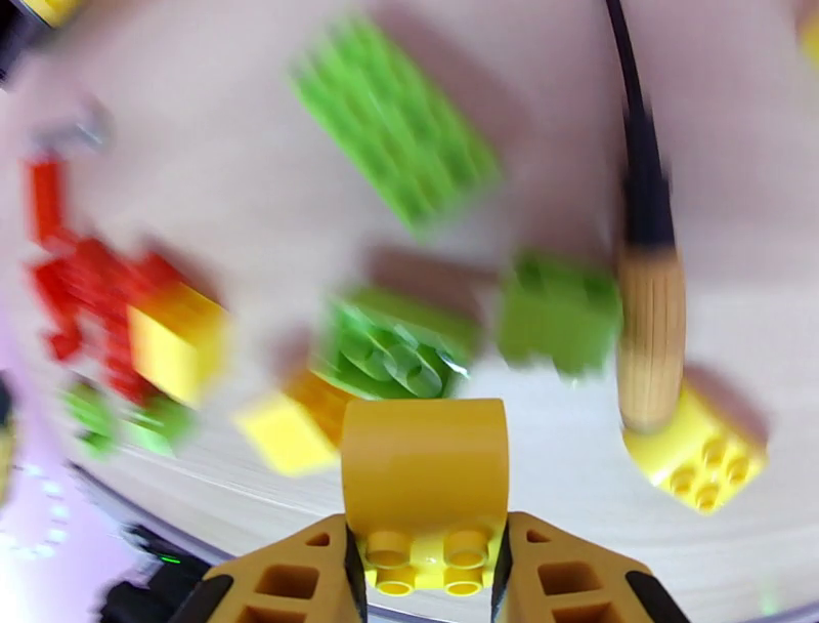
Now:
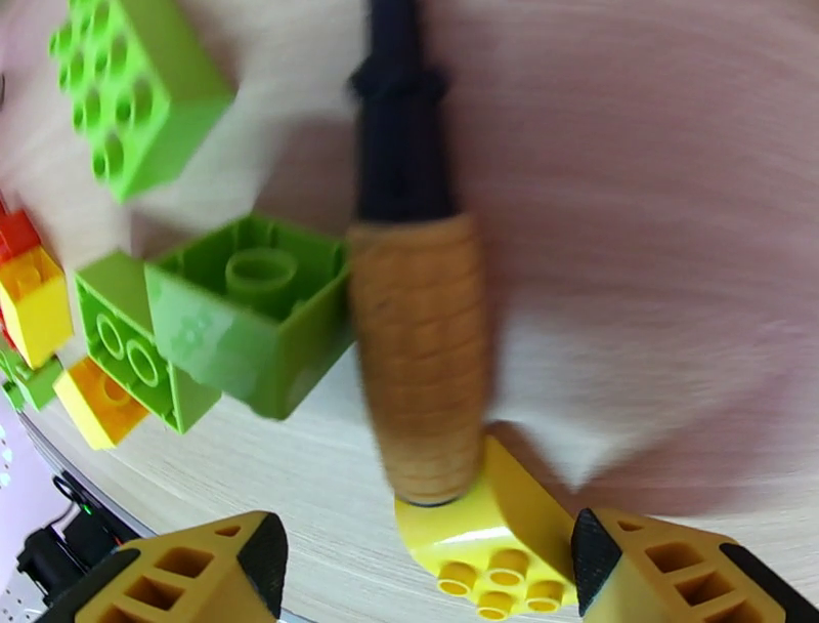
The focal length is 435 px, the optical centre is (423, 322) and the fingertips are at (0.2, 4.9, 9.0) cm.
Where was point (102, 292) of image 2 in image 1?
[382, 314]
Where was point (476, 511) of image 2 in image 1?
[686, 423]
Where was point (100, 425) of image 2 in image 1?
[323, 441]
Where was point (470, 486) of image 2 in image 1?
[674, 414]
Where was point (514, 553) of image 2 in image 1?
[713, 444]
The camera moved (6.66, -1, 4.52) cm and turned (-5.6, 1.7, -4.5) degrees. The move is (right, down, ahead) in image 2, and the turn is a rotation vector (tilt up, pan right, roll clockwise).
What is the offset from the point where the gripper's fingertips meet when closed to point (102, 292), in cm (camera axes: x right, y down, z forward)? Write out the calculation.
In image 1: (382, 314)
Lens distortion: too large to triangulate
Depth ≈ 8.8 cm
Right of the camera ≈ -8.4 cm
Down from the camera ≈ -0.8 cm
From the fingertips = (right, down, depth) - fingertips = (-8.4, -0.8, 8.8) - (0.2, 4.9, 9.0) = (-8.6, -5.7, -0.2) cm
Between the fingers? no
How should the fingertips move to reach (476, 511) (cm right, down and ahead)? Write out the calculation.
In image 1: (686, 423)
Lens distortion: too large to triangulate
Depth ≈ 8.2 cm
Right of the camera ≈ 1.1 cm
Down from the camera ≈ 3.9 cm
From the fingertips = (right, down, depth) - fingertips = (1.1, 3.9, 8.2) - (0.2, 4.9, 9.0) = (0.9, -1.0, -0.8) cm
Between the fingers? maybe
